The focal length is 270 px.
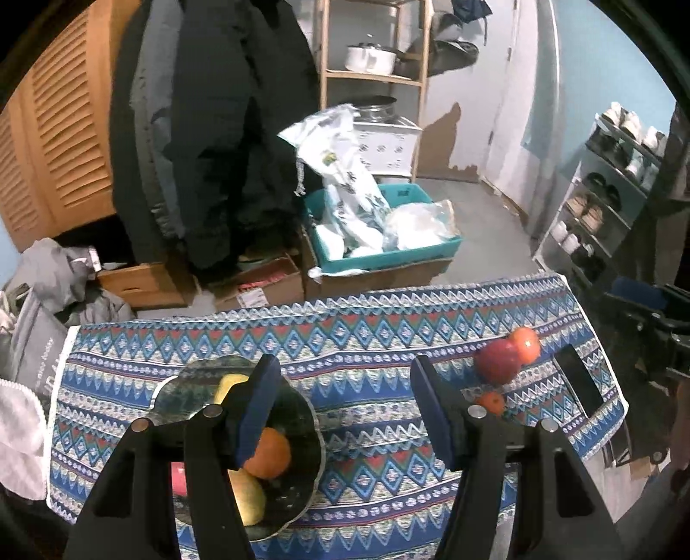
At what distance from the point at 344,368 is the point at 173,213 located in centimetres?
47.0

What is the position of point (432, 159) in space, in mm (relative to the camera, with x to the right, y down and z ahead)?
(600, -891, 1555)

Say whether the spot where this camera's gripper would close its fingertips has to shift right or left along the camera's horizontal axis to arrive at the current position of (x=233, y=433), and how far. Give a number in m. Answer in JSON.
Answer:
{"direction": "left", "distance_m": 0.032}

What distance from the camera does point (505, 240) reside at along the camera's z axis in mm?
1252

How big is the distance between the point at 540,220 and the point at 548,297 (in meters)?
1.130

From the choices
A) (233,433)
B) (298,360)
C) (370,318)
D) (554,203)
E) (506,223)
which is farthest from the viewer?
(506,223)

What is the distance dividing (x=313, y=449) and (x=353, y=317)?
20.1cm

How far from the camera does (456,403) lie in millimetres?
79

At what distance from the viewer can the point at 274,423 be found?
0.301 meters

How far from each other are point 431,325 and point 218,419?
39.7cm

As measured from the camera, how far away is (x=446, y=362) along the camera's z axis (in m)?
0.382

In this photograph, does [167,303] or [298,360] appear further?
[167,303]

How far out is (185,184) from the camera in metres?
0.410

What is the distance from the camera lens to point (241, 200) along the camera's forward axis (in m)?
0.575

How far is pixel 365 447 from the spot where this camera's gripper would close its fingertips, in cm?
21.3

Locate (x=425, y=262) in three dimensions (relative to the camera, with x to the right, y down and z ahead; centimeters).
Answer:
(19.7, -7.0, 61.0)

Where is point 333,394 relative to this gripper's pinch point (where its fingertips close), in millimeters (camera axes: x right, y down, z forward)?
(-12, 100, 194)

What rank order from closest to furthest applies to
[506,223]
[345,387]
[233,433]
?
1. [233,433]
2. [345,387]
3. [506,223]

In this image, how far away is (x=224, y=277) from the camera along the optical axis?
2.609 ft

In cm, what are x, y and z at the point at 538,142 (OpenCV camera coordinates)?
(123.5, -94.3, 113.0)

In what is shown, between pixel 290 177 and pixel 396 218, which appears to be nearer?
pixel 290 177

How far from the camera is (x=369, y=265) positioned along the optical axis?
56.1 centimetres

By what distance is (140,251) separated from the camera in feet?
1.671

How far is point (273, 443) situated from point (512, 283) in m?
0.509

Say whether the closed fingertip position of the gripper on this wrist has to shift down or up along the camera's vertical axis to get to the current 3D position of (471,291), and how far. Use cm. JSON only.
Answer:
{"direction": "up", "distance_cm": 3.4}

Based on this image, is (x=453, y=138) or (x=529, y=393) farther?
(x=453, y=138)

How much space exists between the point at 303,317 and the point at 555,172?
1.580 meters
